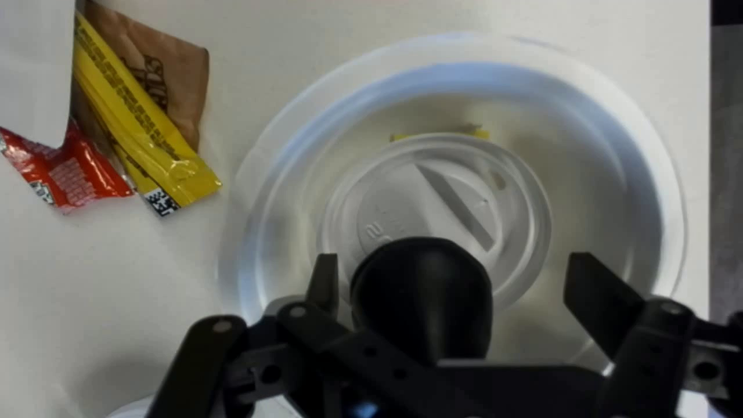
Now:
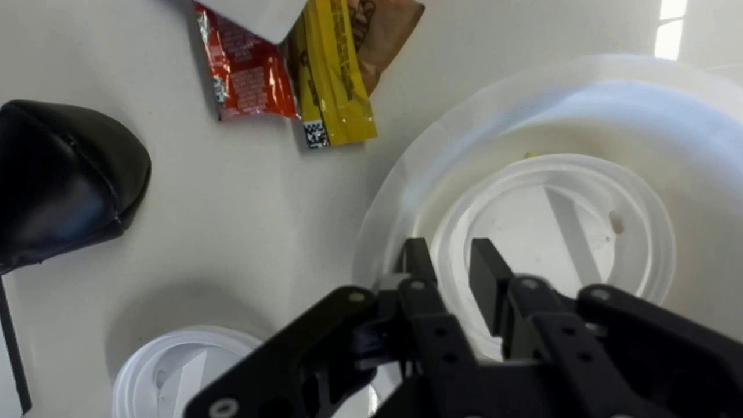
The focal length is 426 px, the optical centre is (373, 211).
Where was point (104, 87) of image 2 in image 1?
out of view
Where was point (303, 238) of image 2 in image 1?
[198, 293]
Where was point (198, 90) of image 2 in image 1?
[31, 191]
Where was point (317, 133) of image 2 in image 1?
[162, 201]
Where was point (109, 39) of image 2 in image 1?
out of view
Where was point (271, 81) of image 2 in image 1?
[93, 165]
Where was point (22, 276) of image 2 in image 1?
out of view
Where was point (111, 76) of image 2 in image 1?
out of view
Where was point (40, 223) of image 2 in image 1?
out of view
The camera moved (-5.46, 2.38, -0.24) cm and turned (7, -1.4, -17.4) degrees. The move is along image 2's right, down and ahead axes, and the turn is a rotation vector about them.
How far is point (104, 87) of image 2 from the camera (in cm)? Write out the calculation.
Same point in image 1: out of view, so can't triangulate
Estimated depth ≈ 18.2 cm
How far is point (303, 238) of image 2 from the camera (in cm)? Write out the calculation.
Same point in image 1: (198, 293)
Lens distortion: small
With the camera's turn undone = (198, 293) rotated by (-7, 1.4, 17.4) degrees = (181, 290)
Shift in x = 181 − 303 = -122 px
Pixels from centre = 181 − 373 = -192 px
Depth = (focal length × move right − pixels from centre × move ahead) ÷ shift = (426 × (-5.46) − (-192) × (-0.24)) ÷ (-122) = (-2325.96 − 46.08) ÷ (-122) = -2372.04 ÷ (-122) = 19.4 cm
